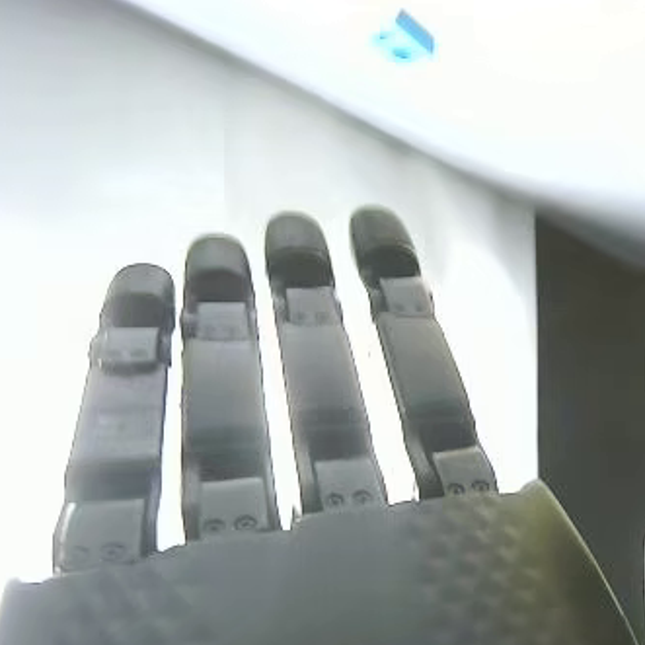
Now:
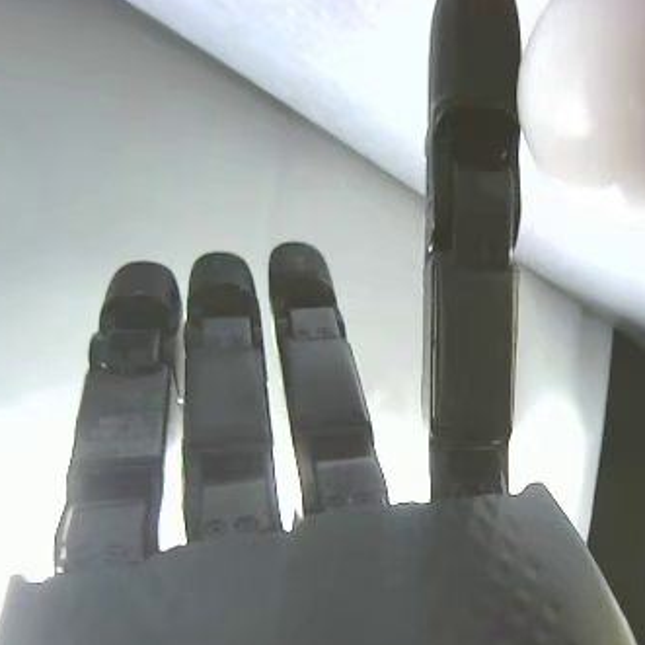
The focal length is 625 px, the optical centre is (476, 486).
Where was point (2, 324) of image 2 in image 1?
[74, 181]
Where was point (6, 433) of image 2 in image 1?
[84, 247]
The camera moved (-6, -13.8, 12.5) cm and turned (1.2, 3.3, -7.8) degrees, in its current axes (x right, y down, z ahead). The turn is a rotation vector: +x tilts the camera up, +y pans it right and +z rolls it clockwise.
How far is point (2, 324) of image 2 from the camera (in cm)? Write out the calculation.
Same point in image 1: (74, 181)
Lens distortion: too large to triangulate
Depth by eye ≈ 19.6 cm
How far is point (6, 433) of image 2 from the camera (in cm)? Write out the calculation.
Same point in image 1: (84, 247)
Lens distortion: too large to triangulate
Depth by eye ≈ 20.2 cm
